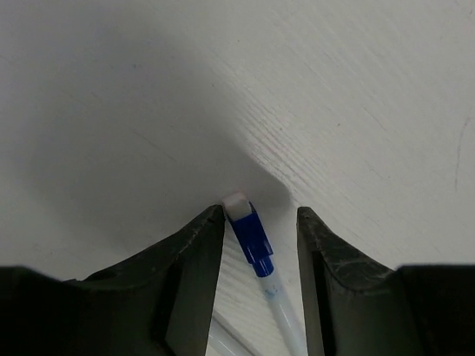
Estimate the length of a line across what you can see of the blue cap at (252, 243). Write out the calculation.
Real size ≈ 1.1 cm
Edge pixels: (242, 248), (266, 237)
Size in the image = sqrt((266 - 242)^2 + (248 - 237)^2) = 26 px
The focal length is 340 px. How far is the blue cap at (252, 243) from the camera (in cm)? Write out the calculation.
Distance from the camera = focal length * real size / size in the image = 340 * 1.1 / 26 = 14.4 cm
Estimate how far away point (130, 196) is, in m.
0.14
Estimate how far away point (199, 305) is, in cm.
10.3
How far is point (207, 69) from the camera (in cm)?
13.3
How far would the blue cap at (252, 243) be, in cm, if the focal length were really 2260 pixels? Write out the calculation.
Distance from the camera = focal length * real size / size in the image = 2260 * 1.1 / 26 = 95.6 cm
